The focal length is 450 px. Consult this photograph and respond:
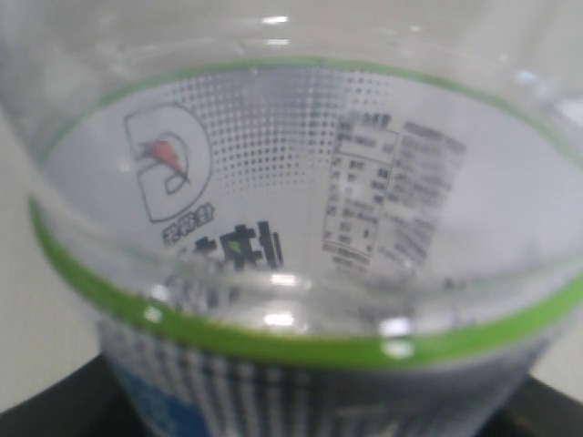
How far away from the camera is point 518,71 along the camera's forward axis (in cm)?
30.0

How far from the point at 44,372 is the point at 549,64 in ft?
1.118

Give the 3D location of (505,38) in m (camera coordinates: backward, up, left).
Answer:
(-0.322, 0.114, -0.153)

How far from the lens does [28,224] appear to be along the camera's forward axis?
7.85 inches

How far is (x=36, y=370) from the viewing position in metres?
0.164

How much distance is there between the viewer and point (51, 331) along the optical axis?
173 mm

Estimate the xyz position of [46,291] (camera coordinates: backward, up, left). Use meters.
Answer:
(-0.182, -0.037, 0.098)

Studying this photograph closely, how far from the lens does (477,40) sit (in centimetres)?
31.6

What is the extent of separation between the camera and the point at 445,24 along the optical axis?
0.324 meters

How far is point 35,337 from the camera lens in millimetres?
171

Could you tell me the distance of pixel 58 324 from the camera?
17.5 centimetres

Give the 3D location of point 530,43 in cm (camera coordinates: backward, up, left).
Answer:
(-32.2, 11.1, -17.1)

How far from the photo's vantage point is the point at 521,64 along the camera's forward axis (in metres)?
0.306
